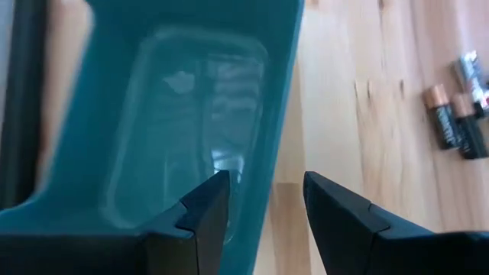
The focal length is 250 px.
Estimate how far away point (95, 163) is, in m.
0.18
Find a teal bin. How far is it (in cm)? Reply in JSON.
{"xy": [173, 121], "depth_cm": 19.8}
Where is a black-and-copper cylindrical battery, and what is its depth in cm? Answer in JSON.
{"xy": [437, 101], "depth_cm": 18.2}
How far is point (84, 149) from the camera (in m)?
0.17
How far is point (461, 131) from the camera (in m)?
0.18
